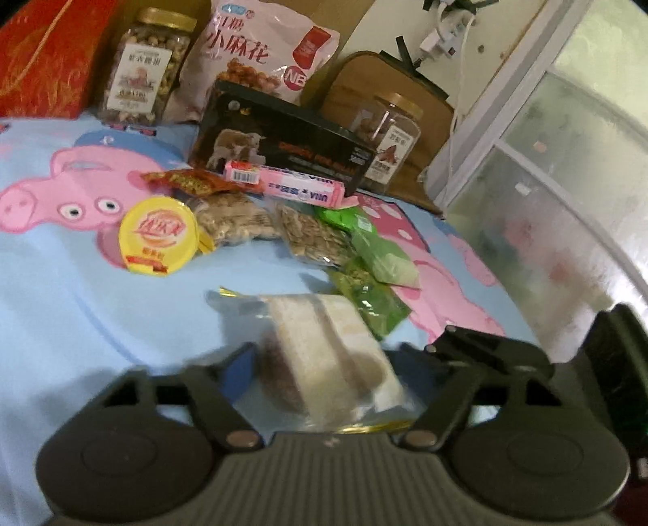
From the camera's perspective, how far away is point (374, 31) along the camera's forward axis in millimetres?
420

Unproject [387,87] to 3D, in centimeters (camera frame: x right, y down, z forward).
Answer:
(11.2, -38.0, 50.7)

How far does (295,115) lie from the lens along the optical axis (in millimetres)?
272

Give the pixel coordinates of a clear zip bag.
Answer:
(324, 356)

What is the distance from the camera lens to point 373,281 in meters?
0.250

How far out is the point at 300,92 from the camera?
1.312ft

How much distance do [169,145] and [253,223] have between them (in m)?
0.174

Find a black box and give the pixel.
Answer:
(284, 138)

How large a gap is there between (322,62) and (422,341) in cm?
45.7

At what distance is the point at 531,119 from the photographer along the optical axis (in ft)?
1.780

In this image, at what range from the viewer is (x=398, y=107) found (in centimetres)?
41.4

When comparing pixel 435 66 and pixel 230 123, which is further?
pixel 435 66

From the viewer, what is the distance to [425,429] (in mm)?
63

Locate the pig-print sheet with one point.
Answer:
(61, 308)

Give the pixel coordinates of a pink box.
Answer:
[292,184]

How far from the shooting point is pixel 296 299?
162mm

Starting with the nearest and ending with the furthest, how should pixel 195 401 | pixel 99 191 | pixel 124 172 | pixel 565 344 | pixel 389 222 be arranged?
pixel 195 401 < pixel 99 191 < pixel 124 172 < pixel 389 222 < pixel 565 344

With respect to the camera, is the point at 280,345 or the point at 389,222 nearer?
the point at 280,345

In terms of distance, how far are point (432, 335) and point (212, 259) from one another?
0.200 metres

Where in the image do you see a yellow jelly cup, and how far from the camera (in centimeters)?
[160, 237], 14.6 centimeters

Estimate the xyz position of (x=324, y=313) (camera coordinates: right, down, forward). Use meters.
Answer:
(-0.004, 0.019, 0.165)

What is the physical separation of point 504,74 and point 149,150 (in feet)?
2.669
